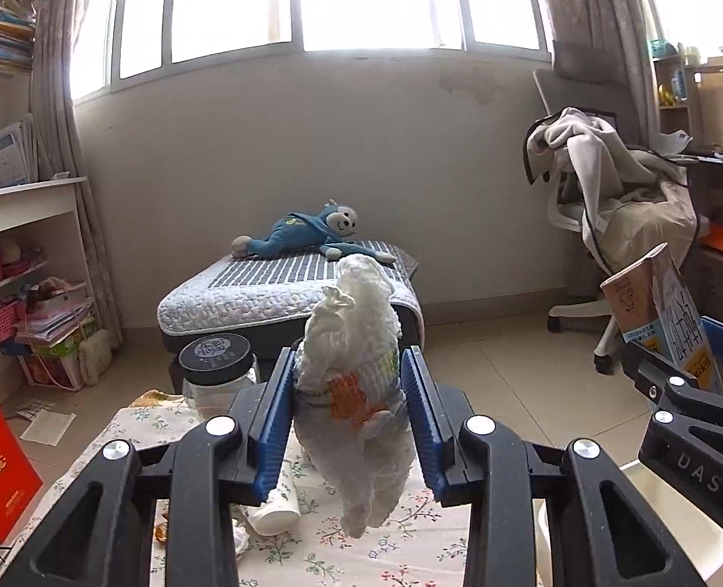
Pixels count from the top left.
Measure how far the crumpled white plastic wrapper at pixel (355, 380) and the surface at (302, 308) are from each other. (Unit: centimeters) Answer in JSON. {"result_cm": 59.3}
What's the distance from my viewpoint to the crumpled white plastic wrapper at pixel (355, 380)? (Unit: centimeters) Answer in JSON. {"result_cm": 10.4}
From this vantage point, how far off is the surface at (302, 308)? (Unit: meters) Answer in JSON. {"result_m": 0.687}
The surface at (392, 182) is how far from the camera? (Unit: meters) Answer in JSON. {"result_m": 1.219}
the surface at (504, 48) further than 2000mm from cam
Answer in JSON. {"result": false}
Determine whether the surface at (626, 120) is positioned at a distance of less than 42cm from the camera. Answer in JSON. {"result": false}
